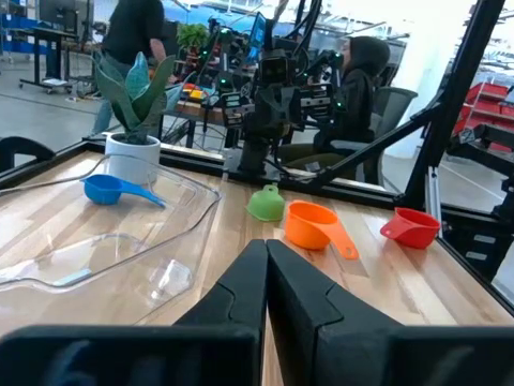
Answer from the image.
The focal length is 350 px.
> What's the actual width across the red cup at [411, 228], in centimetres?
8.1 centimetres
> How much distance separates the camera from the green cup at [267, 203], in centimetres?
60.5 centimetres
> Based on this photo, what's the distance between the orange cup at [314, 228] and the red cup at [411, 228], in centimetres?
19.6 centimetres
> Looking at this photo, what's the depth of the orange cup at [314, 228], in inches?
20.2 inches
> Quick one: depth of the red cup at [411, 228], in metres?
0.585 metres
